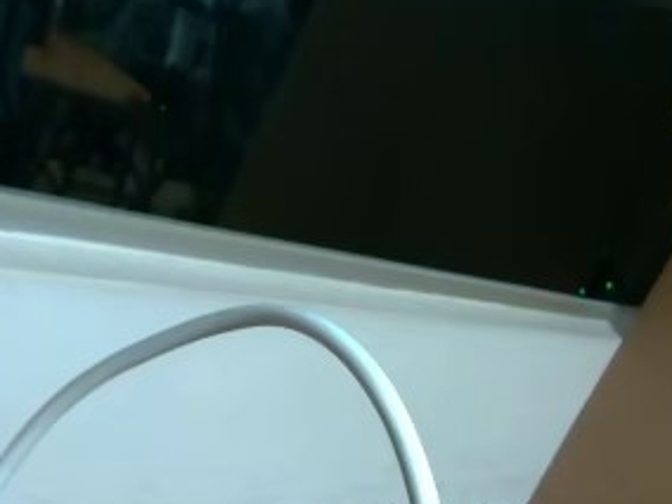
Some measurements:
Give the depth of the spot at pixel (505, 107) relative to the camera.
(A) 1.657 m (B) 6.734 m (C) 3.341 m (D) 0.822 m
D
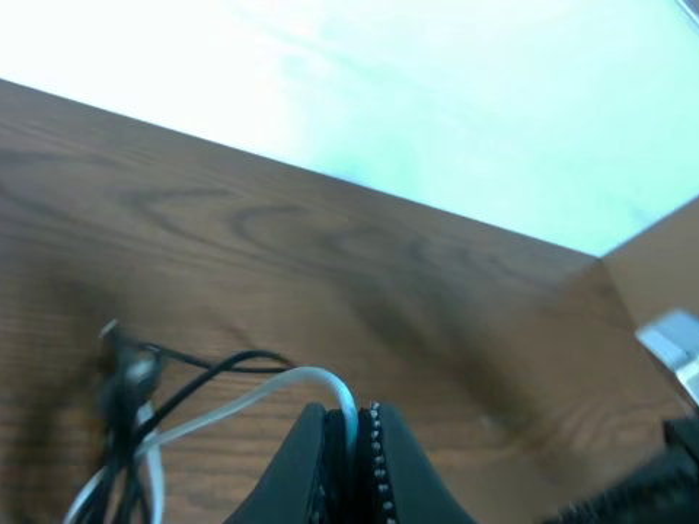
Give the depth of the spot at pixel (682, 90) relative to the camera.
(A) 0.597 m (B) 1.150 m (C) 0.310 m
A
